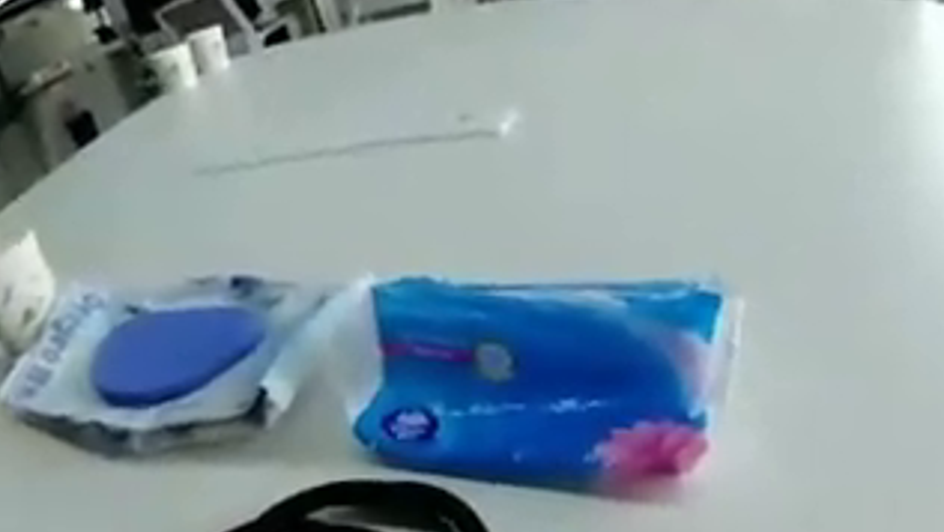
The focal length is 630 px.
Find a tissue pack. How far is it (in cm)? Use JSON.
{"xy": [545, 378], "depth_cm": 22.7}
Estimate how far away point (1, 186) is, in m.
4.296
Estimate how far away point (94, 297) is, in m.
0.382
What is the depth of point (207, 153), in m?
0.639
